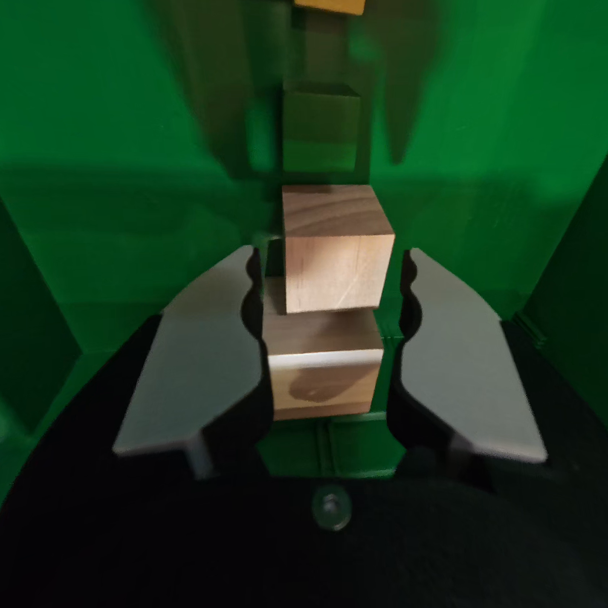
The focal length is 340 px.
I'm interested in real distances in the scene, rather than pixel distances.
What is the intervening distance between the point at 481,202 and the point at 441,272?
7.4cm

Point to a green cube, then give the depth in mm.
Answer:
[320, 130], 107 mm

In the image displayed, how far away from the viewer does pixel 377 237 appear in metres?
0.12

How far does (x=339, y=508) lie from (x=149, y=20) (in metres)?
0.14

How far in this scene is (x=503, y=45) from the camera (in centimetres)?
11.2

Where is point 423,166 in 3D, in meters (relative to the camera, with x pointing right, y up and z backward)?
(0.054, 0.062, -0.142)

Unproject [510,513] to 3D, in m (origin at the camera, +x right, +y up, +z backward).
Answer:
(0.031, -0.030, -0.051)

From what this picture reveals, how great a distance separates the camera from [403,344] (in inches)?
3.32

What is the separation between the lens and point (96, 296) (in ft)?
0.59

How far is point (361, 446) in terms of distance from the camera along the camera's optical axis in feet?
0.57

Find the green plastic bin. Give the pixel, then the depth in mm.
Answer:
[101,125], 127 mm

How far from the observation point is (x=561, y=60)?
0.380 feet

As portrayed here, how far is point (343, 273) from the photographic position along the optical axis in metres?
0.13

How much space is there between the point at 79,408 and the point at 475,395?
3.15 inches

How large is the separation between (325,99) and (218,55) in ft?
0.14

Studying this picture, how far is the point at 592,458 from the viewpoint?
6.0cm

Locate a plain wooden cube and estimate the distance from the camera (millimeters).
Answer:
(322,387), 156 millimeters
